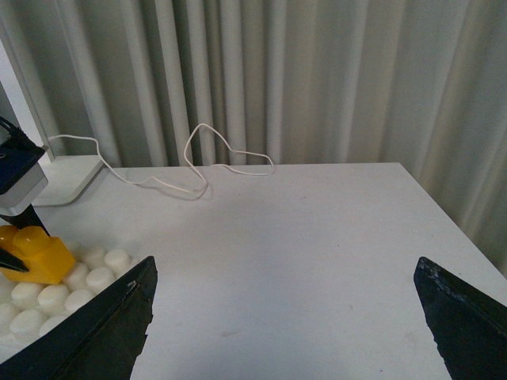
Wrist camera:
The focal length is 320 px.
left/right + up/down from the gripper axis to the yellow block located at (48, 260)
20.6 centimeters left, then 13.7 centimeters down
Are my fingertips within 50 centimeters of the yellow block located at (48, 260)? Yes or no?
Yes
